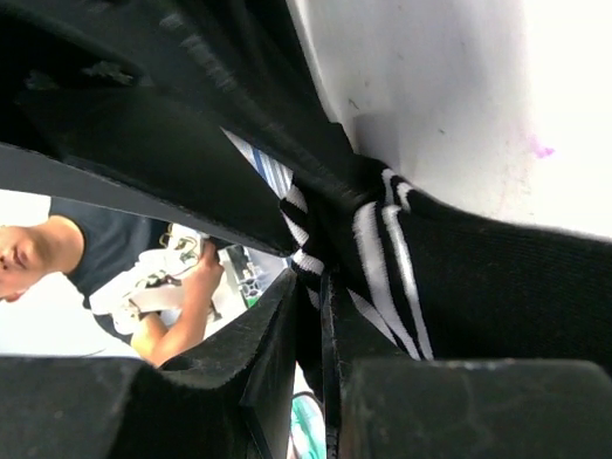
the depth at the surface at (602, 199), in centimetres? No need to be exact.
About 6cm.
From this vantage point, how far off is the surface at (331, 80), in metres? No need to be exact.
About 0.15m.
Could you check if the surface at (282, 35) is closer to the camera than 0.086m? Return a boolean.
False
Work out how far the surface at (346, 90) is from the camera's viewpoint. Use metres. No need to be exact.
Approximately 0.14m.
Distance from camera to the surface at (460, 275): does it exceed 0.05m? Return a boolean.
True
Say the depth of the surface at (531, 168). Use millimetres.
Approximately 75mm.
